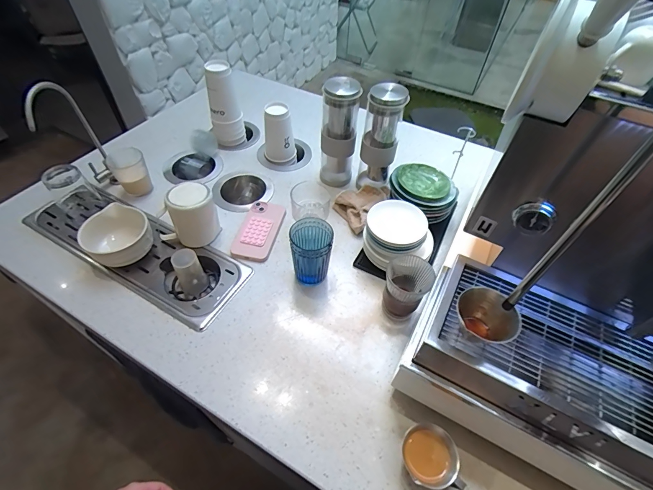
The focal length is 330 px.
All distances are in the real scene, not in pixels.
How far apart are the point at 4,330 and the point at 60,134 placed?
1418mm

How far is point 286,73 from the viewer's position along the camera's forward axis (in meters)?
2.447

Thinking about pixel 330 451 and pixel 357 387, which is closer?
pixel 330 451

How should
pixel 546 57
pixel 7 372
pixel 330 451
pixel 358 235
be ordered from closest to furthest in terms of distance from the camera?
1. pixel 546 57
2. pixel 330 451
3. pixel 358 235
4. pixel 7 372

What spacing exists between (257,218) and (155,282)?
9.61 inches

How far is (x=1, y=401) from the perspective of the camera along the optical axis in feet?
3.998

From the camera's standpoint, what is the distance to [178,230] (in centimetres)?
71.1

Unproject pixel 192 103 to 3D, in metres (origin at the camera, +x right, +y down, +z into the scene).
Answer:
(-0.427, -0.452, 1.061)

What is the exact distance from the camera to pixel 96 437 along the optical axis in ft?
3.736

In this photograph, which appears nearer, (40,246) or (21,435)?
(40,246)

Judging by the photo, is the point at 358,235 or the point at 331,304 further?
the point at 358,235

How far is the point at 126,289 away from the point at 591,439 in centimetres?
74.8

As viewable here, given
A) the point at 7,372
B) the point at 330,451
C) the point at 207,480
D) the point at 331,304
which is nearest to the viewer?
the point at 330,451

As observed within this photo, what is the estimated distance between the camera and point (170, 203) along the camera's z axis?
62.5 cm

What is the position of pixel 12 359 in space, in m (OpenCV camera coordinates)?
(-1.257, 0.460, 1.333)

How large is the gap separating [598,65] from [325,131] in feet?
1.793

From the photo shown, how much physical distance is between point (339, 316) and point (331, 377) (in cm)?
11.5

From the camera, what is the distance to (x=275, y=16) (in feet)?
6.808

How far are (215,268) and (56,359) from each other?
3.747 ft

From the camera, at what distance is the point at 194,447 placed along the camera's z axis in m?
1.109

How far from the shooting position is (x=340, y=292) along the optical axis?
66.4 cm

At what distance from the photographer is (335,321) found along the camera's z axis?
24.59 inches

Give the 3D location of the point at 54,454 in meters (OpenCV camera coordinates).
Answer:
(-0.914, 0.703, 1.119)
